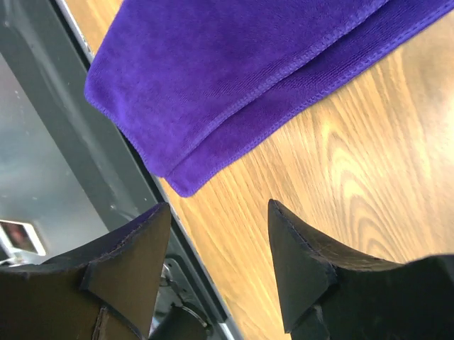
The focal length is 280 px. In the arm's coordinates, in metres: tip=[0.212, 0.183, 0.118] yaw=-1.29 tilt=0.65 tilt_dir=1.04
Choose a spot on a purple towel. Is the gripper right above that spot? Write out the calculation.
Purple towel: at (197, 78)
Spot straight below the gripper: (275, 154)
Error right in the image: about -0.064 m
Error up in the image: about 0.057 m
Image right, in the arm's axes = (cos(yaw), sin(yaw)) = (cos(-1.29), sin(-1.29)) = (0.277, -0.961)
Image up, in the arm's axes = (-sin(yaw), cos(yaw)) = (0.961, 0.277)
Move = error right * image right + error up * image up = -0.064 * (0.277, -0.961) + 0.057 * (0.961, 0.277) = (0.037, 0.077) m
Goal = tip + move = (0.212, 0.183) + (0.037, 0.077) = (0.249, 0.260) m
Distance to move = sqrt(0.037^2 + 0.077^2) = 0.085 m
Lined up (within 0.02 m)? 0.085 >= 0.02, so no
